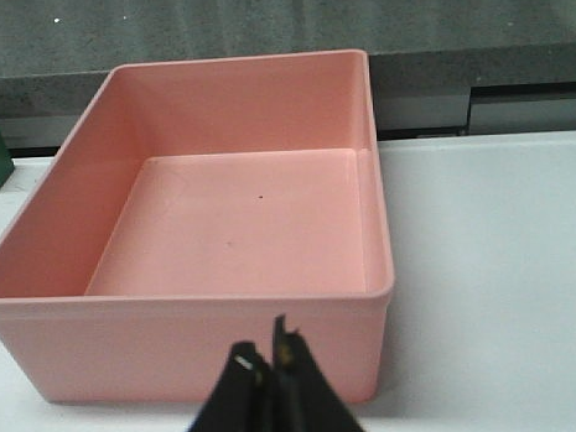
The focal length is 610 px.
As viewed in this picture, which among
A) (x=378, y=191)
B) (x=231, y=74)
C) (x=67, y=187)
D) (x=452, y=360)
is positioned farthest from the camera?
(x=231, y=74)

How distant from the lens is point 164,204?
22.05 inches

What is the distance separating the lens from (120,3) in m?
0.762

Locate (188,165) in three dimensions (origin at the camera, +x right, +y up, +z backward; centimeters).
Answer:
(-10.0, 5.1, -61.3)

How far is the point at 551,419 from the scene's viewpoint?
14.37 inches

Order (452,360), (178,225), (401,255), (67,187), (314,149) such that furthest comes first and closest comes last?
(314,149) > (178,225) > (401,255) > (67,187) > (452,360)

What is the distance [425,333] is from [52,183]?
0.931ft

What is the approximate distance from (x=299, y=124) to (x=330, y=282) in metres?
0.197

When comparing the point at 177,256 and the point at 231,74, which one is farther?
the point at 231,74

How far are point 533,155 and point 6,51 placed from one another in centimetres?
55.5

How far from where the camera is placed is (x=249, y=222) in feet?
1.744

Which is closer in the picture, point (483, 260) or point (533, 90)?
point (483, 260)

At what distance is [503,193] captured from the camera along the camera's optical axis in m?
0.542

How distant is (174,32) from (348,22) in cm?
18.8

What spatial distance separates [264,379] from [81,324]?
0.889 ft

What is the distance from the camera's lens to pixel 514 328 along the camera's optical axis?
1.381 feet

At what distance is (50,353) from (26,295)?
2.12 inches

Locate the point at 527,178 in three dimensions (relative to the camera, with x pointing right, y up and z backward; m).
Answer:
(0.212, 0.033, -0.556)

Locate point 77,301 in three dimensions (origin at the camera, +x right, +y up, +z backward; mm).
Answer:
(-114, -46, -326)

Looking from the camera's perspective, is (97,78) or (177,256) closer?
(177,256)

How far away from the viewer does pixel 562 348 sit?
405mm

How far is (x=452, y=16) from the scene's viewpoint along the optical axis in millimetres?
629

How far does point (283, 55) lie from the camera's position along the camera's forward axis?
0.564 m
